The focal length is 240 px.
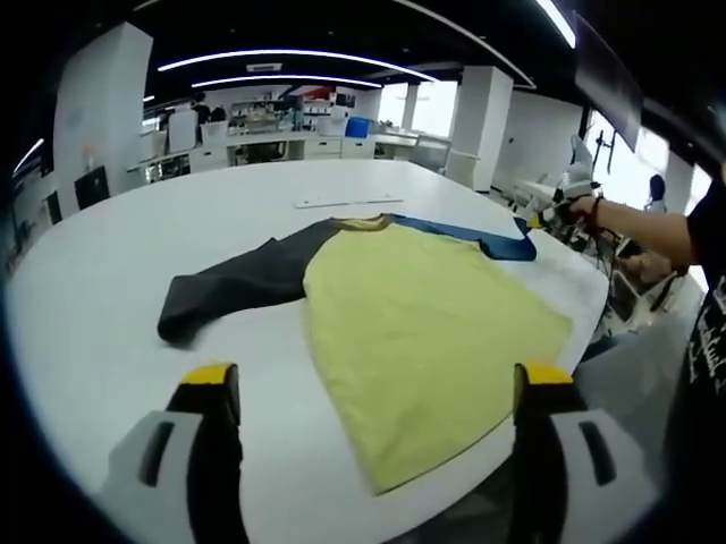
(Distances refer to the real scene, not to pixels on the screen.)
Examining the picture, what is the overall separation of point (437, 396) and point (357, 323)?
0.391 ft

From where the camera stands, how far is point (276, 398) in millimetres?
179

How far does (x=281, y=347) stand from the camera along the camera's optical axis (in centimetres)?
22.7

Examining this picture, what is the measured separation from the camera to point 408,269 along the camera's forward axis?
14.55 inches

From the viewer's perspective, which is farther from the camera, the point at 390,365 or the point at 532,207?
the point at 532,207

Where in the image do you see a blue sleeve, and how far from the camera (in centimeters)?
[477, 236], 52.4 centimeters

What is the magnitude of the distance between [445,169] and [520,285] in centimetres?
254.4

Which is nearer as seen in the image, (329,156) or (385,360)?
(385,360)

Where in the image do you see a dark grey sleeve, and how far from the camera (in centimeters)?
[233, 283], 26.5 centimeters

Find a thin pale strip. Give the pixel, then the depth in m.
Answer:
(346, 202), 0.593 m

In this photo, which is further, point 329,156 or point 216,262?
point 329,156

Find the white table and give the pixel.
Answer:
(101,329)

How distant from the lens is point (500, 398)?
19.8cm

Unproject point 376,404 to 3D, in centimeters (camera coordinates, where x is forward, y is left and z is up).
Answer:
(18.9, -0.2, -12.4)

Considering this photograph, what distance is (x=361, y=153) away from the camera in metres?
2.453

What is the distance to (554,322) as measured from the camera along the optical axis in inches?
11.74

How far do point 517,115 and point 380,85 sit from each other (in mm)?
4517

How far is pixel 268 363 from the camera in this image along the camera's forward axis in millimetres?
207

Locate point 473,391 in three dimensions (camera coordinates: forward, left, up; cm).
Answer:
(20.5, -10.2, -12.9)

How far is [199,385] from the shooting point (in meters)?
0.068
